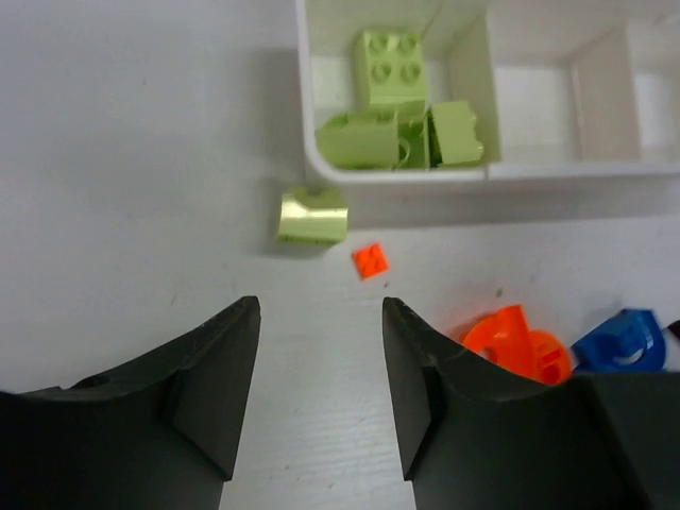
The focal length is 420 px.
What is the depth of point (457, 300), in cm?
23.8
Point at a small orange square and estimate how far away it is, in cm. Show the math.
Pixel: (369, 259)
Edges: (364, 247), (376, 275)
Apparent size = sqrt((376 - 364)^2 + (275 - 247)^2) = 30 px
Real size ≈ 1.6 cm
Depth = focal length * real size / apparent size = 420 * 1.6 / 30 = 22.4 cm
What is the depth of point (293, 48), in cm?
22.7
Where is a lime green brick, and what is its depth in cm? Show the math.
Pixel: (388, 55)
Edges: (355, 73), (424, 73)
Apparent size = 424 - 355 = 69 px
Real size ≈ 3.7 cm
Depth = focal length * real size / apparent size = 420 * 3.7 / 69 = 22.5 cm
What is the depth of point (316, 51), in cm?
22.4
